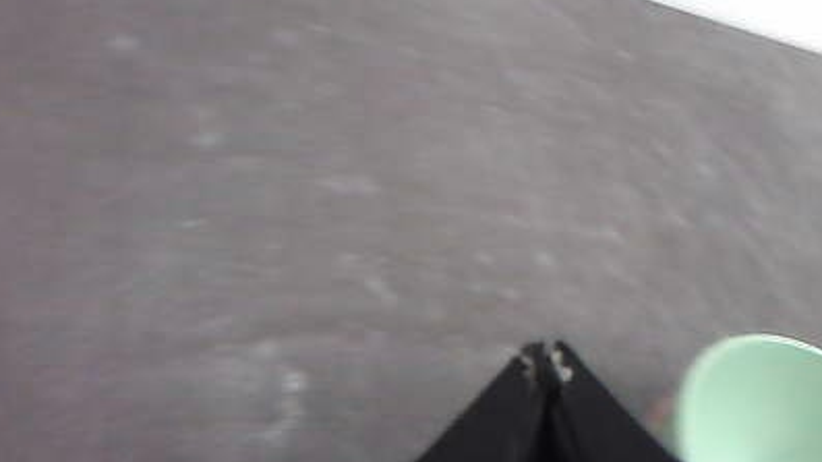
Relative to the gripper, the green bowl located at 781,425 is on the right.
Looking down the gripper's axis, the fingertips are behind the green bowl located at 781,425 by 0.238 m.
